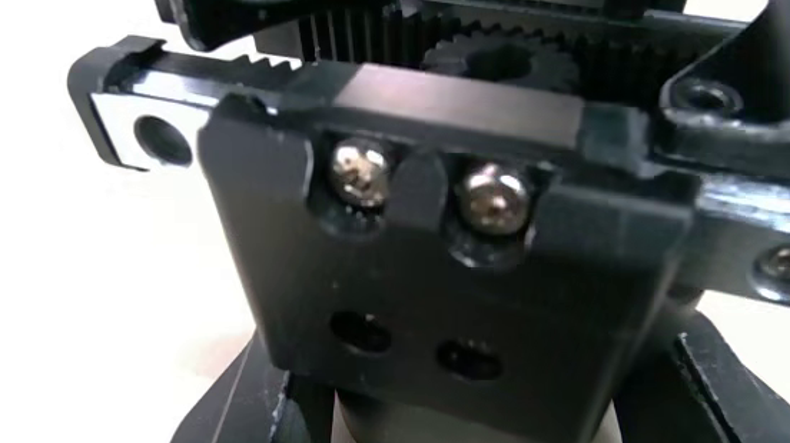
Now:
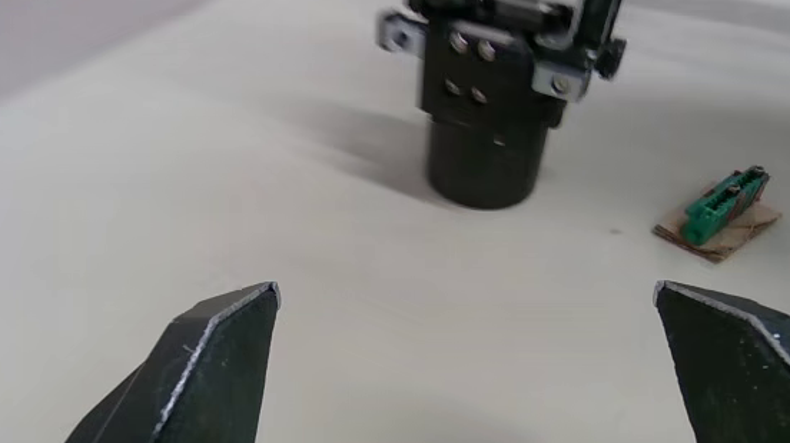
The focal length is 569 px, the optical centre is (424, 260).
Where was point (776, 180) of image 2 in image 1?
out of view
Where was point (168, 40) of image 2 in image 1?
out of view
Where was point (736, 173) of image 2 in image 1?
out of view
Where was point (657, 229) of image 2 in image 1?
out of view
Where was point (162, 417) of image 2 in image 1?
on the gripper
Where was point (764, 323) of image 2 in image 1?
on the gripper
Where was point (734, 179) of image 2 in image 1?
out of view
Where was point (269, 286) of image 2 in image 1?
on the gripper
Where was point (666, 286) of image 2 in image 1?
on the gripper
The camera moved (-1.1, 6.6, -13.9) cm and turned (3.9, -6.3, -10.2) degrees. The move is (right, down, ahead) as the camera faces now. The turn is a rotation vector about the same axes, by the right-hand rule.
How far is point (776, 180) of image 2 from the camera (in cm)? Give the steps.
Same point in image 1: out of view, so can't triangulate
Depth ≈ 24.6 cm
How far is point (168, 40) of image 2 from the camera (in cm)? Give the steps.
Same point in image 1: out of view, so can't triangulate
Depth ≈ 30.3 cm
